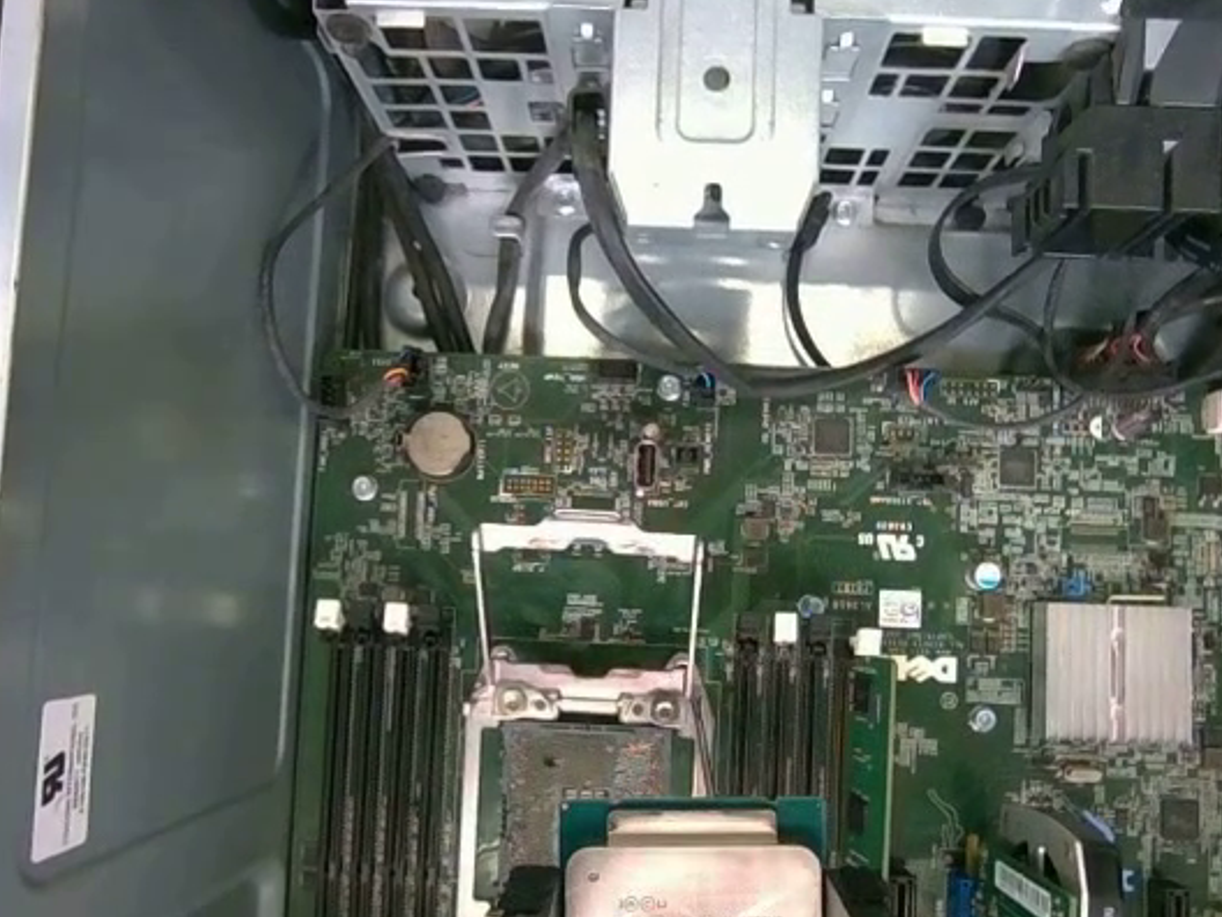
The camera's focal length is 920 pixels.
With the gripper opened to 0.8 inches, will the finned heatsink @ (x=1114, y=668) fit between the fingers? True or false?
False

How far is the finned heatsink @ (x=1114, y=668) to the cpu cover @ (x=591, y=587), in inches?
About 6.3 inches

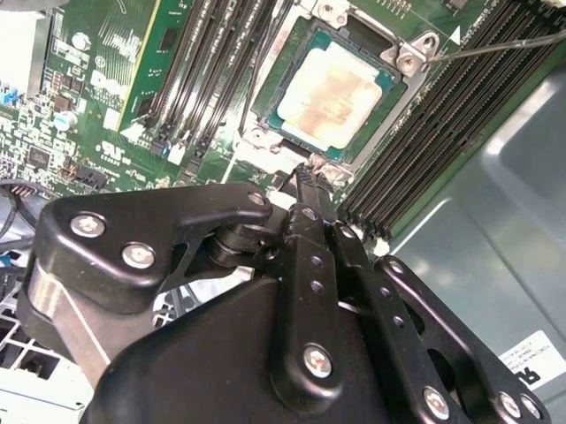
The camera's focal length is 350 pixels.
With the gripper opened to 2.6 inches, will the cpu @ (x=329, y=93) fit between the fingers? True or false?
True

